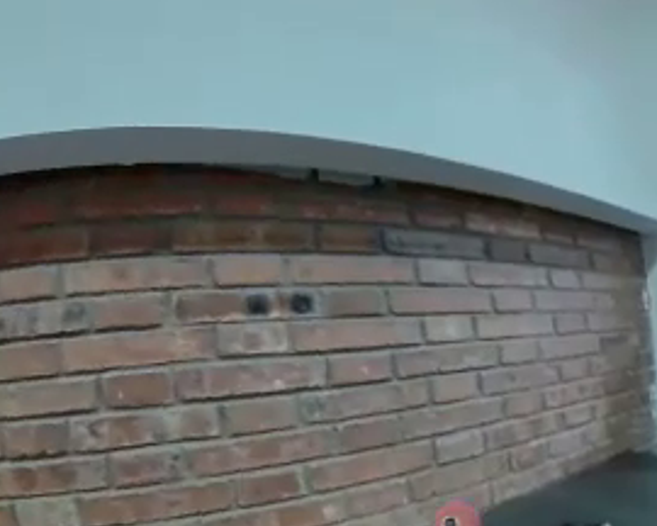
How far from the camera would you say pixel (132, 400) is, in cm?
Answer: 53.5
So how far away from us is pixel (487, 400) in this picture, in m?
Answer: 0.652
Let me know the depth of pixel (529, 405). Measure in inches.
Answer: 26.4
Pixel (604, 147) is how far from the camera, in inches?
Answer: 30.3
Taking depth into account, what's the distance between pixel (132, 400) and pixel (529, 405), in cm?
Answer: 75.5
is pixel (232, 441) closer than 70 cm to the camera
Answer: Yes.
